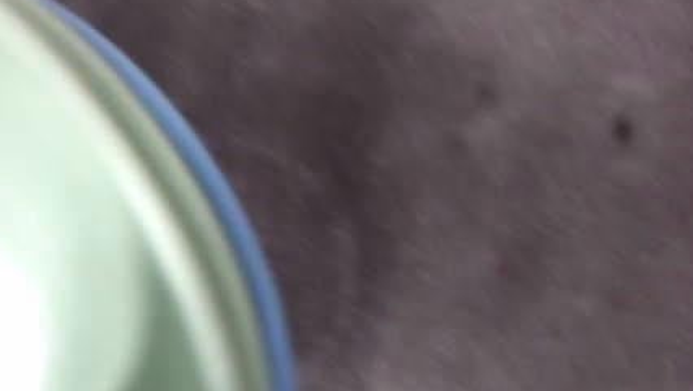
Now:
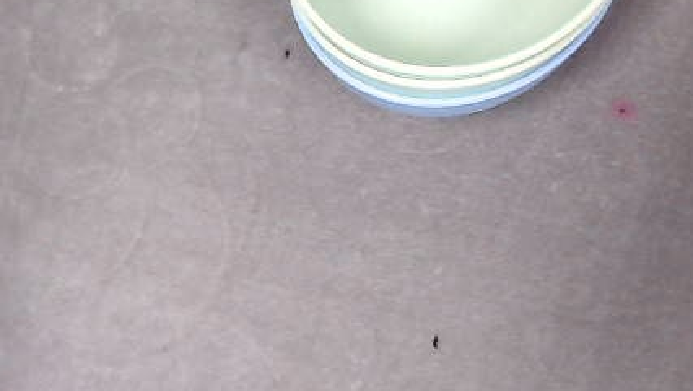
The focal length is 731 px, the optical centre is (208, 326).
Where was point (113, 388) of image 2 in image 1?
out of view
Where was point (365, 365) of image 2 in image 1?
out of view
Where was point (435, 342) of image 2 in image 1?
out of view
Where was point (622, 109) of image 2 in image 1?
out of view
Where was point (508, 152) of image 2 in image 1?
out of view
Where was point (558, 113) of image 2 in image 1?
out of view
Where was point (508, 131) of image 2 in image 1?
out of view
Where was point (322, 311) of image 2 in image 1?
out of view
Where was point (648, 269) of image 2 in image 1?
out of view
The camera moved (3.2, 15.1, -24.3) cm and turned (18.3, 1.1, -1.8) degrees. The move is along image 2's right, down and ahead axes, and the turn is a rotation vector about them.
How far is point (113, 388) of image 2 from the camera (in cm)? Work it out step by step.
In image 1: out of view, so can't triangulate
Depth ≈ 38.3 cm
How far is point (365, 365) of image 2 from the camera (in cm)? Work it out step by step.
In image 1: out of view, so can't triangulate
Depth ≈ 35.1 cm
